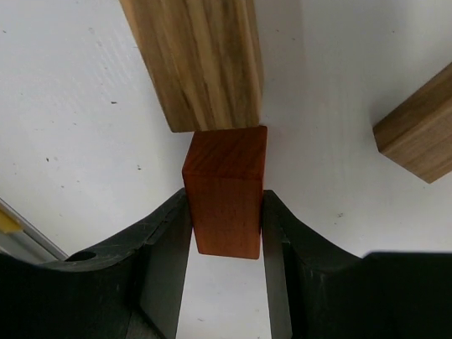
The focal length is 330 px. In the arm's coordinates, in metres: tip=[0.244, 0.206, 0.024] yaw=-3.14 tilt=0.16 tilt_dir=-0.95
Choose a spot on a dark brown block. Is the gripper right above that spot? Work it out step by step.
Dark brown block: pixel (224, 165)
Where the gripper would land: (226, 195)
Gap right in the image ≈ 0.002 m
Gap up in the image ≈ 0.030 m
Image right, in the arm's axes = (cos(yaw), sin(yaw)) = (cos(-3.14), sin(-3.14)) = (-1.000, -0.002)
Image up, in the arm's axes = (-sin(yaw), cos(yaw)) = (0.002, -1.000)
Move = gap right × image right + gap up × image up = 0.002 × (-1.000, -0.002) + 0.030 × (0.002, -1.000) = (-0.002, -0.030) m
Target = tip + move = (0.244, 0.206) + (-0.002, -0.030) = (0.242, 0.176) m
Distance to move = √((-0.002)² + (-0.030)²) = 0.030 m
Lined up (within 0.02 m)? 0.030 ≥ 0.02, so no
